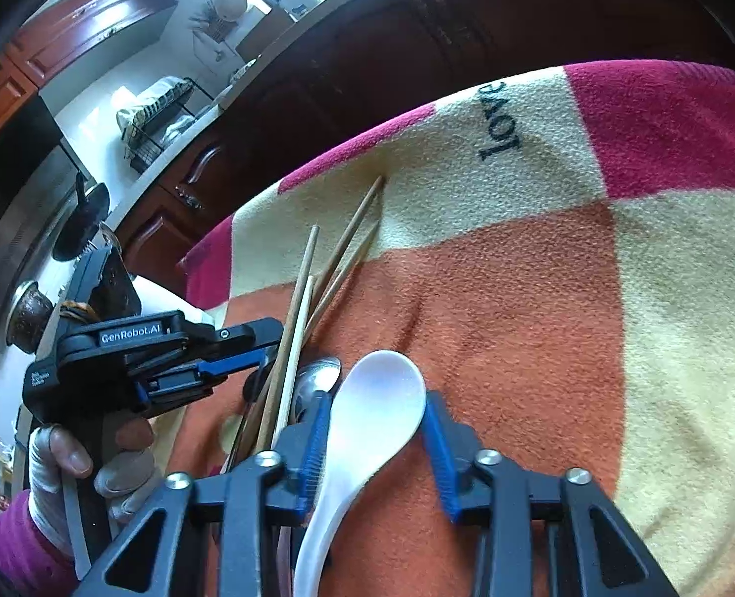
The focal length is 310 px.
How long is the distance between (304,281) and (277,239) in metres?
0.099

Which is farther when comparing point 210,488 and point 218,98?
point 218,98

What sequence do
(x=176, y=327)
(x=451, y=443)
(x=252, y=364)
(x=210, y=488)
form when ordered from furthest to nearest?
(x=252, y=364), (x=176, y=327), (x=451, y=443), (x=210, y=488)

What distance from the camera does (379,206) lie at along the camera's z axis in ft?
0.636

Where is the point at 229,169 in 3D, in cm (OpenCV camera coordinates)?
(-48.7, -46.6, 94.0)

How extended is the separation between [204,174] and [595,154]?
1.066 metres

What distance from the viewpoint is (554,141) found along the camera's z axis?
0.380 feet

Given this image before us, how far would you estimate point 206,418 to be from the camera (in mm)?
226

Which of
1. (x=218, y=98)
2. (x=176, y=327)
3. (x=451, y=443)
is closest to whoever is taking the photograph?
(x=451, y=443)

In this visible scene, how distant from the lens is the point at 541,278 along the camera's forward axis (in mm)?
116

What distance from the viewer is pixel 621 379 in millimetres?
77

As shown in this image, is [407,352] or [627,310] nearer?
[627,310]

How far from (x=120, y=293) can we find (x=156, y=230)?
2.494ft

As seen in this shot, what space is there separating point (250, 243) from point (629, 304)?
0.306 metres

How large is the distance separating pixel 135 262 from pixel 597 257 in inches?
38.34

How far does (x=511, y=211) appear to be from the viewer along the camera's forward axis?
0.133 m

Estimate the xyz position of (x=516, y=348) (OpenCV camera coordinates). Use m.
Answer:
(0.059, 0.019, 0.110)

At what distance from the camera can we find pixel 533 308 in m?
0.113

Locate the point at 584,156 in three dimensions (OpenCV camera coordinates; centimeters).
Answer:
(10.1, -7.0, 10.6)

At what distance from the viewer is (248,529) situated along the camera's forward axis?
0.160 ft

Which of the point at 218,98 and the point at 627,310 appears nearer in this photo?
the point at 627,310

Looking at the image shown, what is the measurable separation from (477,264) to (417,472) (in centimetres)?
9.7

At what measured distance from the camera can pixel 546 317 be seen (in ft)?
0.354
